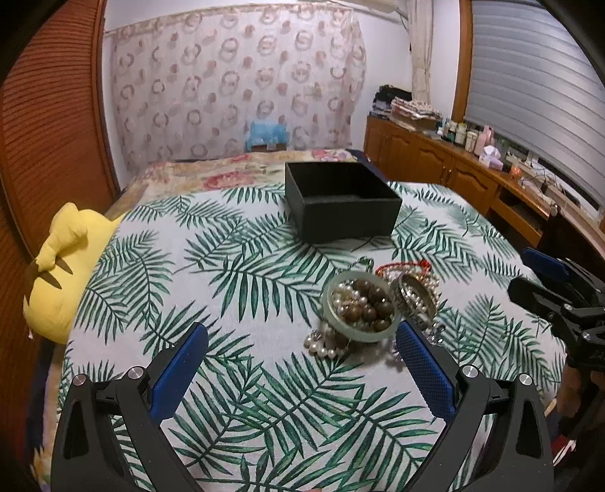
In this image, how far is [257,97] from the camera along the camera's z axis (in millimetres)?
1647

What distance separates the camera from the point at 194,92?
1441 millimetres

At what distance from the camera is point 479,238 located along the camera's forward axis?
0.318 m

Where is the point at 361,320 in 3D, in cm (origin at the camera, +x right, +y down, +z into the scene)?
(4.8, 5.1, 18.1)

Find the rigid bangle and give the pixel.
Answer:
(359,308)

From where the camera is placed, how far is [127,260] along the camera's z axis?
0.243 meters

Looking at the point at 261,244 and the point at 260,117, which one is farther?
the point at 260,117

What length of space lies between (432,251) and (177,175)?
1.315 metres

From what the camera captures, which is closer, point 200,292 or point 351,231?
point 200,292

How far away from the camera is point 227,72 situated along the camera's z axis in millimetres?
1411

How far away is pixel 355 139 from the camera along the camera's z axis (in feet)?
6.883

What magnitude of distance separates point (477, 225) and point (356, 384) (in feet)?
1.241

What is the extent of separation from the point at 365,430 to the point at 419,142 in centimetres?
180.2

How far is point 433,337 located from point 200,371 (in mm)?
201

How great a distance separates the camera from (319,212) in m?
0.252

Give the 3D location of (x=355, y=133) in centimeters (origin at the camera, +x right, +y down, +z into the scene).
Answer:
(52.9, -124.5, 205.2)

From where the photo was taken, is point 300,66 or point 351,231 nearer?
point 351,231

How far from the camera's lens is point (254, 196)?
364 millimetres
